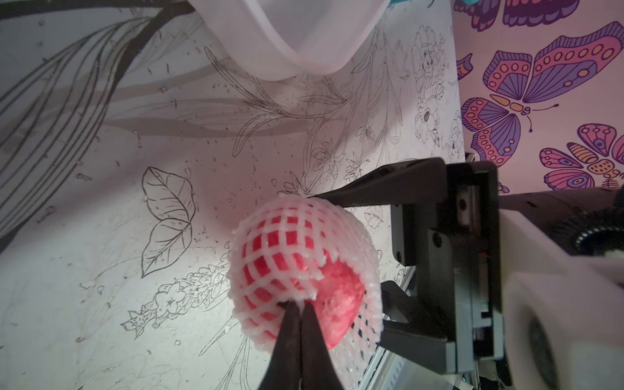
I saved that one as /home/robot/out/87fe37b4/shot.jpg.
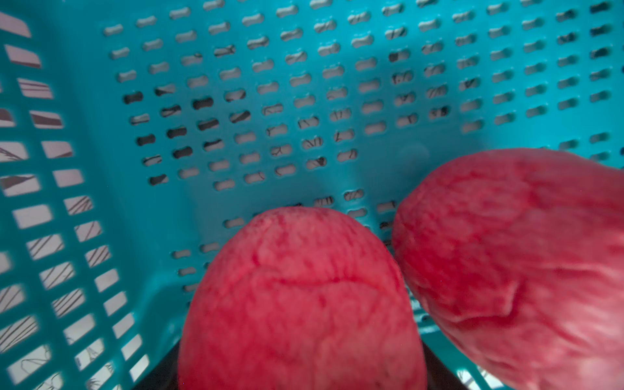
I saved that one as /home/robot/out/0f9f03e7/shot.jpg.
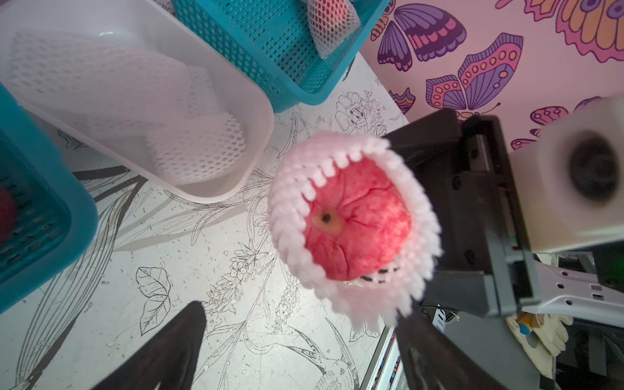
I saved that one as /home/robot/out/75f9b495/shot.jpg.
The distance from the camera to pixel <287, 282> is 0.32 m.
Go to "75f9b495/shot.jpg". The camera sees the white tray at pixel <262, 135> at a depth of 0.28 m.
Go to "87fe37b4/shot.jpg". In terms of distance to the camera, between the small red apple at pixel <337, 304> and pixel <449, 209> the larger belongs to pixel <449, 209>.
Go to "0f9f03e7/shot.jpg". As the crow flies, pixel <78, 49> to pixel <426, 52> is 0.15 m.
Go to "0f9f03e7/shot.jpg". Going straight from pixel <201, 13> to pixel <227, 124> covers 0.04 m.
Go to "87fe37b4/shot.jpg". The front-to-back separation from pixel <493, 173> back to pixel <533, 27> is 0.28 m.
